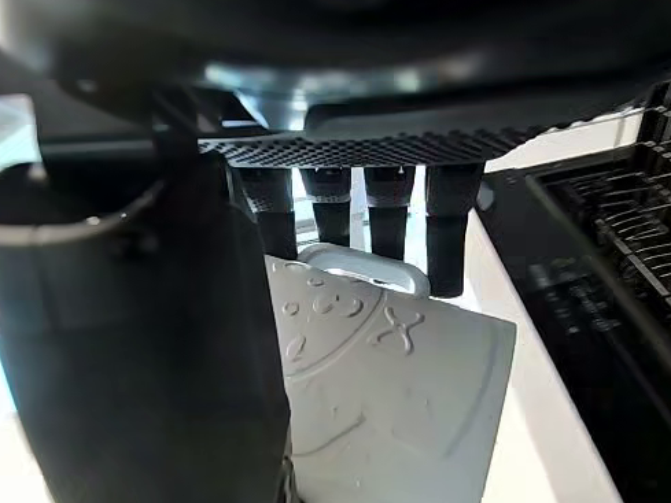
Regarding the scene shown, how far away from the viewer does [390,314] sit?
0.107m

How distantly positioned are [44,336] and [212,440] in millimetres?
25

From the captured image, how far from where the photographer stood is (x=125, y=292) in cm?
5.0

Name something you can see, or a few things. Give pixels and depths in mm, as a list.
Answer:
- pale grey cup [391,414]: 92 mm

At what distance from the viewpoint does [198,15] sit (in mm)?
46

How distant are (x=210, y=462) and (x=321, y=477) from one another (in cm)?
3.8

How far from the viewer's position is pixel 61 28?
4.7cm

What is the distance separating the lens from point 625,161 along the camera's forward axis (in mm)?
615

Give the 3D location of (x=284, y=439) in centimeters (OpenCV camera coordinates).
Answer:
(-0.9, 3.4, 7.2)

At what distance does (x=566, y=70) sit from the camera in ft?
0.170

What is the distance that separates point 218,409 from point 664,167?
0.721 meters

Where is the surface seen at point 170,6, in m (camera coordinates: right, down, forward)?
(-0.017, -0.025, 0.046)

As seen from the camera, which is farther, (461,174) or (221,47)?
(461,174)

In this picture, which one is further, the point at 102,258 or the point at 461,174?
the point at 461,174

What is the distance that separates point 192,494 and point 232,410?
13mm

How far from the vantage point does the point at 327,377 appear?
9.9 centimetres

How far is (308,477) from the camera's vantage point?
89 mm

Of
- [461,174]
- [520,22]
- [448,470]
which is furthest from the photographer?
[461,174]
